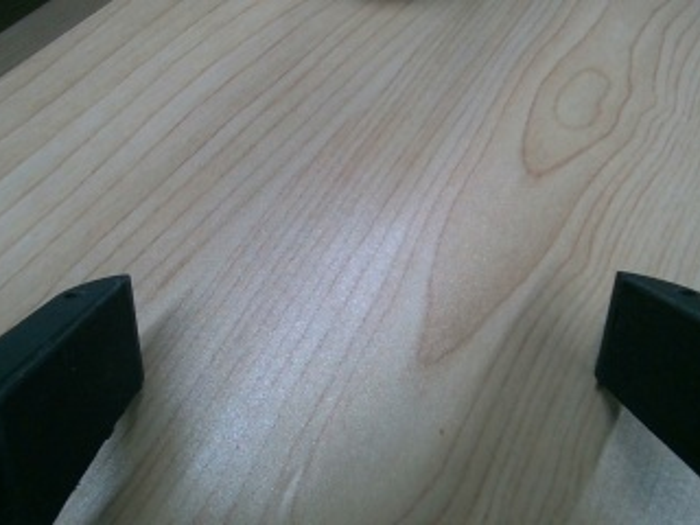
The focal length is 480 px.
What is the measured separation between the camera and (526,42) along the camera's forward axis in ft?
0.53

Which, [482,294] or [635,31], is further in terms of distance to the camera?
[635,31]

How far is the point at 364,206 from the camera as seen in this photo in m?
0.12

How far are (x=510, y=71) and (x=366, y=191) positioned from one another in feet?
0.22

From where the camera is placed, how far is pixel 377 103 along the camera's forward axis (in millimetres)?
145

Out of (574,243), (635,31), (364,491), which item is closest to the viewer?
(364,491)

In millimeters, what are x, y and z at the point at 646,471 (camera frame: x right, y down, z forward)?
(54, 38, 90)

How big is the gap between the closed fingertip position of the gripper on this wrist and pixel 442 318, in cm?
2.1

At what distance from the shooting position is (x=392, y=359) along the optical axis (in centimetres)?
10.1

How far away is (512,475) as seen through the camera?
100mm

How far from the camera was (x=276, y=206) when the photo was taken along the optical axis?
0.13m

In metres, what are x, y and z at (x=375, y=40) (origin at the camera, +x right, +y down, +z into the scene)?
(0.008, -0.074, 0.158)

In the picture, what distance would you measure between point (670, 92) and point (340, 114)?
0.342ft

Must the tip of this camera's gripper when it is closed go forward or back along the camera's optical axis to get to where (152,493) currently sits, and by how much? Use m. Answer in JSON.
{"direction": "back", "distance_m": 0.032}

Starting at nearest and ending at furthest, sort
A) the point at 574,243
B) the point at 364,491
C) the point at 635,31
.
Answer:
the point at 364,491, the point at 574,243, the point at 635,31

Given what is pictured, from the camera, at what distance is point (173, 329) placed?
0.10 metres

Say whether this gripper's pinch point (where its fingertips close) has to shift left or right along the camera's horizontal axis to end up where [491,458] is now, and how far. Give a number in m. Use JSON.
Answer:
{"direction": "right", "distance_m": 0.028}

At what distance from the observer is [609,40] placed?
0.17 m

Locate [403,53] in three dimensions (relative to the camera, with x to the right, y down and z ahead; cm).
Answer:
(1.7, -6.8, 15.6)

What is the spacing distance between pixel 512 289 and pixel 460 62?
80mm

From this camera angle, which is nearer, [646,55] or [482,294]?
[482,294]

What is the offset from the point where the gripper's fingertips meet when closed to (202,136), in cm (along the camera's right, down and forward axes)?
(-4.5, -4.4, 2.1)

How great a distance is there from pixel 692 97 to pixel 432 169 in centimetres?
8.9

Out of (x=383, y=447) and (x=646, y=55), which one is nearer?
(x=383, y=447)

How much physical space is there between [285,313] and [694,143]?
5.18 inches

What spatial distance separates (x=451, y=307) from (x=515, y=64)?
0.295 feet

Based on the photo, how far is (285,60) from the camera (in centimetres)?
15.1
